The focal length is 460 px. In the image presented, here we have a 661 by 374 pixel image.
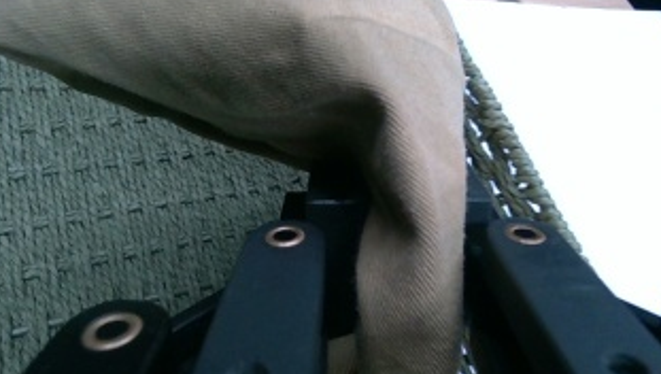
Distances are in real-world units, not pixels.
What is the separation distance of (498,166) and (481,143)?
0.01 metres

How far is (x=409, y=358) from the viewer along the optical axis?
0.259 feet

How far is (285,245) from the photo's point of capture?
78mm

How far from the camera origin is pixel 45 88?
241mm

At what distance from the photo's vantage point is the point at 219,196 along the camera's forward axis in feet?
0.80

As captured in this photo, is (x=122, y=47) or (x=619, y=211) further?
(x=619, y=211)

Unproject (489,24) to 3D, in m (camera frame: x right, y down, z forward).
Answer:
(0.152, -0.155, 0.432)

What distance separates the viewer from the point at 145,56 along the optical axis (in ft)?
0.28

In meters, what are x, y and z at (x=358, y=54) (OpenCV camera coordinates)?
(0.005, -0.022, 0.078)

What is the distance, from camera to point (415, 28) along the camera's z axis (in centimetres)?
8.7

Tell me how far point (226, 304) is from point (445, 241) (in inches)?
1.48

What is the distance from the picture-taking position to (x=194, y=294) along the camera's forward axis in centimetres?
21.3

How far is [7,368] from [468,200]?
185 millimetres

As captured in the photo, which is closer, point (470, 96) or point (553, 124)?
point (470, 96)

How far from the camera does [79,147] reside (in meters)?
0.23

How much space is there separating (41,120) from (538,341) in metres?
0.25

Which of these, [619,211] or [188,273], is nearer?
[188,273]

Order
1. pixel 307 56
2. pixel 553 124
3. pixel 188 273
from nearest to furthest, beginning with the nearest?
pixel 307 56 < pixel 188 273 < pixel 553 124

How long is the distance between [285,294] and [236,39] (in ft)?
0.15

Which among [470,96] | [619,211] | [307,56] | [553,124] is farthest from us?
[553,124]

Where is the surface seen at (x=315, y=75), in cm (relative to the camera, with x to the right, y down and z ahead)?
(-0.2, -1.9, 8.0)

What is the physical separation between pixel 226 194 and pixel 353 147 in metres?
0.16

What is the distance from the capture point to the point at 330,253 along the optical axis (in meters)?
0.09
